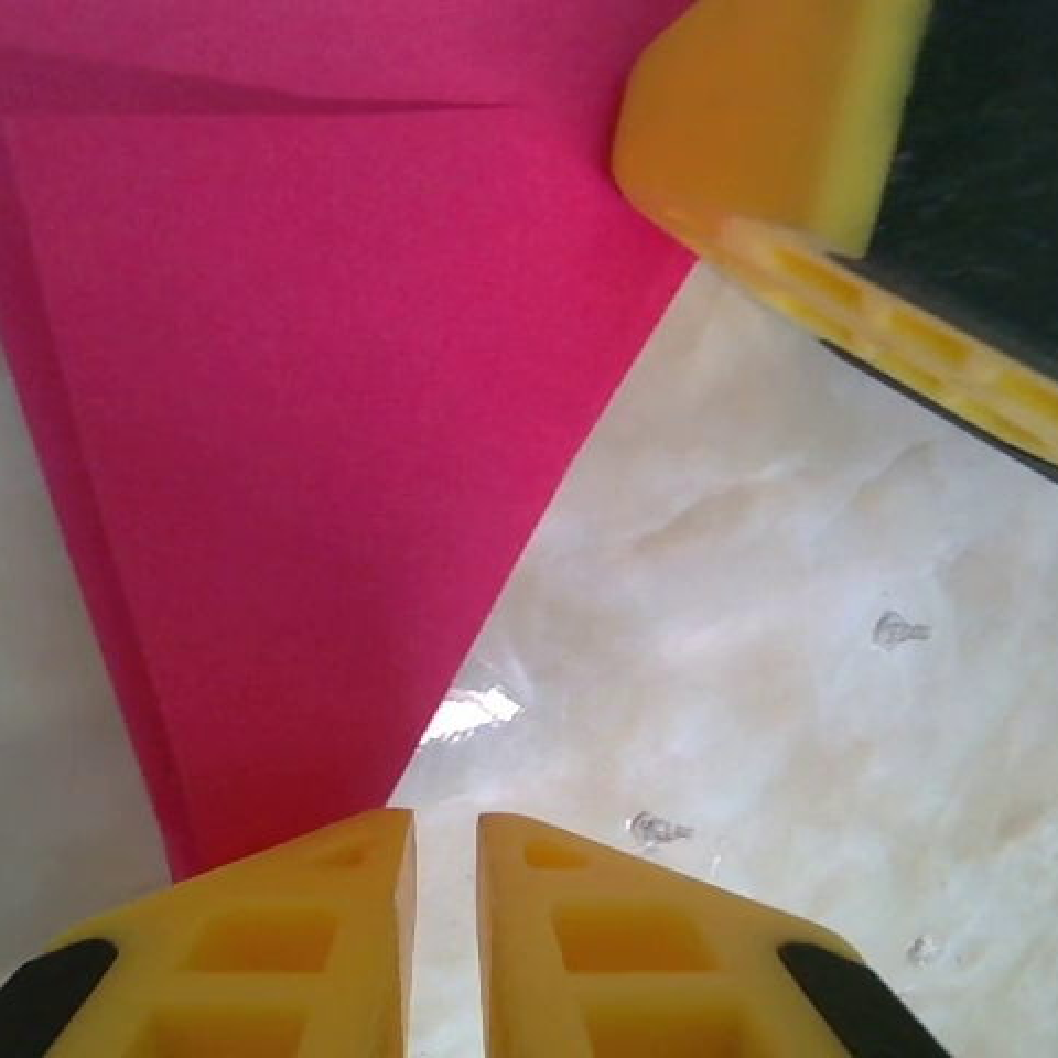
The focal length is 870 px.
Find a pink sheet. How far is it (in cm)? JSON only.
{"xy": [327, 340], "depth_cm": 9.1}
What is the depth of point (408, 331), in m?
0.094
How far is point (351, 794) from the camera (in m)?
0.104
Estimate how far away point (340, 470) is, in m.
0.094
